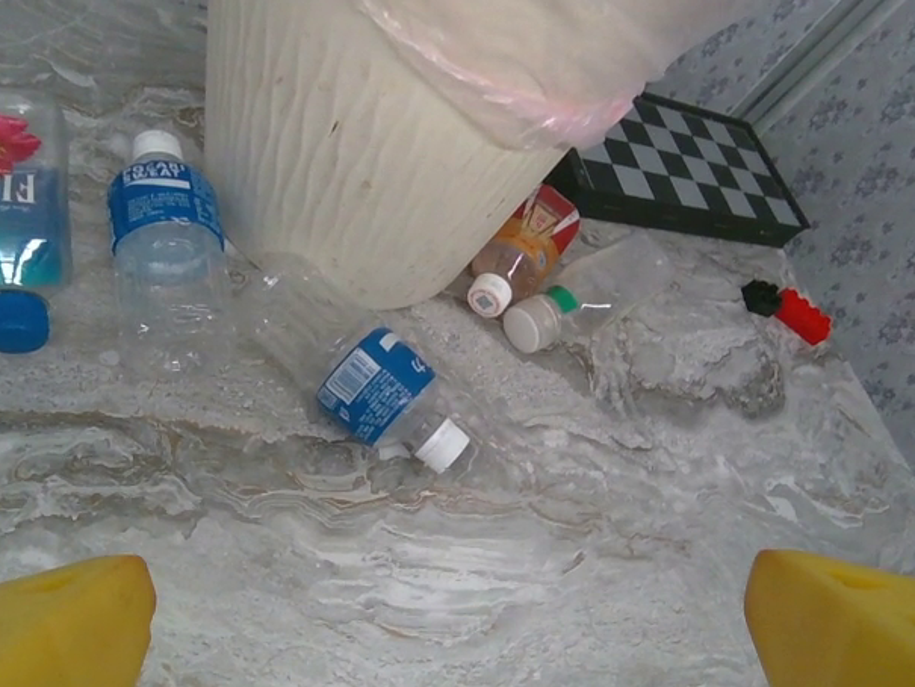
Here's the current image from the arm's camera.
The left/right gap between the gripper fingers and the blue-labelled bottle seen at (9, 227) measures 22 centimetres left.
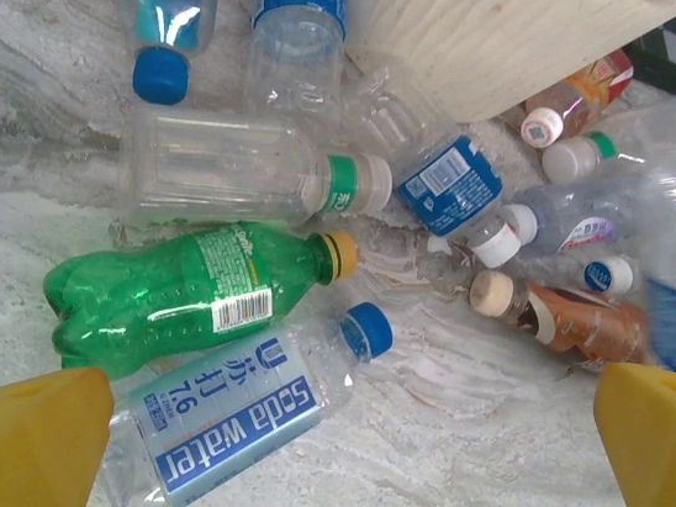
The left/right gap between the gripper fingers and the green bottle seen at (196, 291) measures 7 centimetres left.
